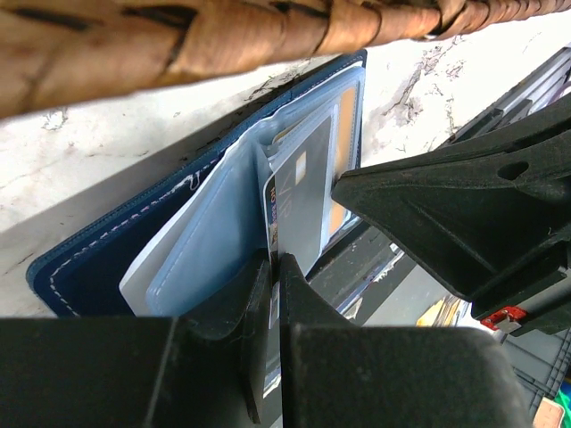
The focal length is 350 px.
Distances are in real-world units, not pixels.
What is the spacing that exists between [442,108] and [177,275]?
241 mm

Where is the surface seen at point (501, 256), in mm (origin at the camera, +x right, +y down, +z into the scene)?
(88, 16, 142)

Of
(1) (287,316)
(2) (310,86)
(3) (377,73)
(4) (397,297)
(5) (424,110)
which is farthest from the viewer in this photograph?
(4) (397,297)

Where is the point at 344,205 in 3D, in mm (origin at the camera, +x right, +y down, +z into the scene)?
(29, -7, 178)

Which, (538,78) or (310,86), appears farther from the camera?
(538,78)

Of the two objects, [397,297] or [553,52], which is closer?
[397,297]

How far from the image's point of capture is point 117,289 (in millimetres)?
105

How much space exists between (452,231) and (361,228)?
0.115 metres

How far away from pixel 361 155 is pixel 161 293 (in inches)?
5.66

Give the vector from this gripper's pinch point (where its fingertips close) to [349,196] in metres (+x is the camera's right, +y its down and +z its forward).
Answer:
(0.037, -0.029, 0.023)

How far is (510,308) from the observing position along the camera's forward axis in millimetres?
138

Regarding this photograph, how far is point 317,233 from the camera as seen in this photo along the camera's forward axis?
180 millimetres

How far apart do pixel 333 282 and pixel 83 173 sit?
194 millimetres

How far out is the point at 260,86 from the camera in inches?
5.16

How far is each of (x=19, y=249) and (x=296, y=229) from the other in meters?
0.098

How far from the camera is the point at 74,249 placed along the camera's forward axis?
0.308 ft

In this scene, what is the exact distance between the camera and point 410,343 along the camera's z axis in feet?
0.105

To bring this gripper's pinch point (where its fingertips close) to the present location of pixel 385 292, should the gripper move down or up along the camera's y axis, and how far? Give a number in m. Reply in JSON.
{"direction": "down", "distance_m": 0.056}

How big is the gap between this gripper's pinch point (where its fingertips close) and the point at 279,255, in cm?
0.6

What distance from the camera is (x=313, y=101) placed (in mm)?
135

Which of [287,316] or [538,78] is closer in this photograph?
[287,316]

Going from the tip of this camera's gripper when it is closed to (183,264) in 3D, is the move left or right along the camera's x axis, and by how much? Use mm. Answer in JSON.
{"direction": "left", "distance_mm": 27}

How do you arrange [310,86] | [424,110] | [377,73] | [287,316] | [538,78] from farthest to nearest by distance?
[538,78]
[424,110]
[377,73]
[310,86]
[287,316]

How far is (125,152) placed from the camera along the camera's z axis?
104mm

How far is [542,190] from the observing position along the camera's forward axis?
0.379 feet

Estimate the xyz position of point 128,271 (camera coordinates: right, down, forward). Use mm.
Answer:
(-45, 15, 97)

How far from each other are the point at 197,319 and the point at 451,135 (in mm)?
299
